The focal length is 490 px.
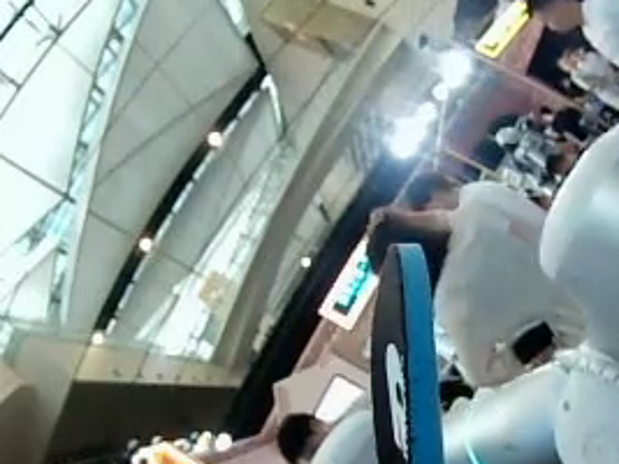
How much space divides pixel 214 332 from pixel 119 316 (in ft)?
5.95

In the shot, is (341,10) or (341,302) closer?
(341,10)

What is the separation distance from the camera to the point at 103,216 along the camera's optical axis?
5273 mm

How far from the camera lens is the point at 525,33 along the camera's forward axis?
5875mm

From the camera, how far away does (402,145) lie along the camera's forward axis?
747.5 centimetres

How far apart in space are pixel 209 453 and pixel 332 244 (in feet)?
12.46

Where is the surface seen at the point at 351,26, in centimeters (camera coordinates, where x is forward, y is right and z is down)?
(649.9, 40.8, -292.6)

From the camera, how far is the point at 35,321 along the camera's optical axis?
15.517ft

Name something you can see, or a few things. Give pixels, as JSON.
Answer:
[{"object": "insole", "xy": [409, 404]}]

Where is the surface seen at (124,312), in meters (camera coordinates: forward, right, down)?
(5.804, -2.358, 0.846)

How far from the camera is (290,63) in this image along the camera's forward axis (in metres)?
6.73

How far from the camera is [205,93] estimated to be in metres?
5.99

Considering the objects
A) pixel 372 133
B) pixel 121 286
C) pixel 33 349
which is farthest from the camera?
pixel 372 133

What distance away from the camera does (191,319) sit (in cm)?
675.8

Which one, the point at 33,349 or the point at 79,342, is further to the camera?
the point at 79,342

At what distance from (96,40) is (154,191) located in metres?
2.05

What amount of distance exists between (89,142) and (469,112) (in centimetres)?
499.0

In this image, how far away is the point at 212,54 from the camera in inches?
229.96
